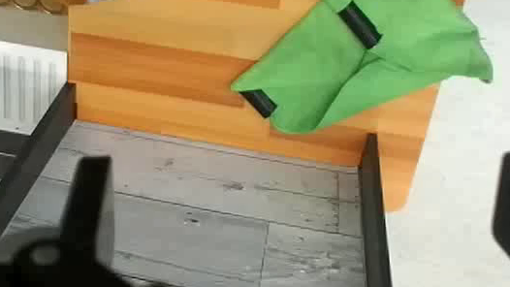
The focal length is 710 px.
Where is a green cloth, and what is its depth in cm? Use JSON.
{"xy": [328, 79], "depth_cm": 72.3}
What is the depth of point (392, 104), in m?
0.73
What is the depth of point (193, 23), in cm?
75.1
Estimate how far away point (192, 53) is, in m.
0.77
